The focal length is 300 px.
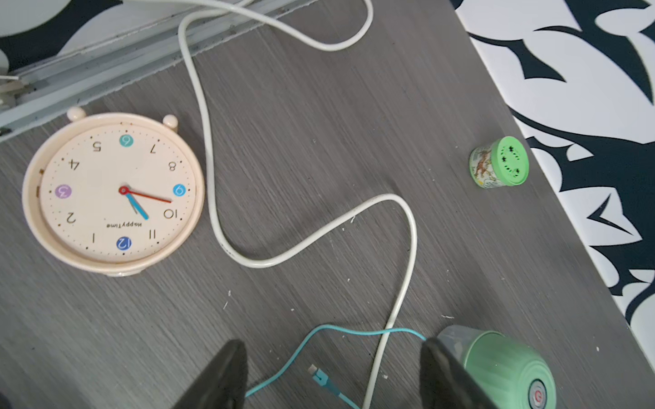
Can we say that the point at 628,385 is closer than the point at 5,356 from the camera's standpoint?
No

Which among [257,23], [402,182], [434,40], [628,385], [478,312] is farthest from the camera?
[628,385]

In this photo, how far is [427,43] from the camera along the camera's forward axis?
1.529 ft

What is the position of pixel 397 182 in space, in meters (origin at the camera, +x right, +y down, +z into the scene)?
(0.094, -0.029, 0.406)

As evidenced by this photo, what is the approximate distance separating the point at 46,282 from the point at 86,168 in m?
0.09

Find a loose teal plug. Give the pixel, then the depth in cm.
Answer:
(322, 378), 32.4 cm

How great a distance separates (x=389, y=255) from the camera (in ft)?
1.27

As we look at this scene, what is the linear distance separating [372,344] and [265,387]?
126mm

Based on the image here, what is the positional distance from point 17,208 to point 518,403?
1.523 feet

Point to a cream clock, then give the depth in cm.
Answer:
(113, 192), 24.2 cm

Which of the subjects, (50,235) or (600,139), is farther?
(600,139)

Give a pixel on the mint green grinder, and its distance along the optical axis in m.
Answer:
(507, 386), 0.306 m

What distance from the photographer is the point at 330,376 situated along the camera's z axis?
338mm

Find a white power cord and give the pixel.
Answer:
(209, 149)

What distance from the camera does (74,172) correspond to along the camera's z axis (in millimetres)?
232

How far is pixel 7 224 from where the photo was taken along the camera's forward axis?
0.793 feet

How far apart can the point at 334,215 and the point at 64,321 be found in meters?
0.26

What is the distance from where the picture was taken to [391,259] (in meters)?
0.39

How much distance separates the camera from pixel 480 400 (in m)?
0.07

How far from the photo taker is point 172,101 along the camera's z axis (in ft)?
0.98

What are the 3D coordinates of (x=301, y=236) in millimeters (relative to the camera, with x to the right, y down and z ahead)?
(-28, 32, 341)
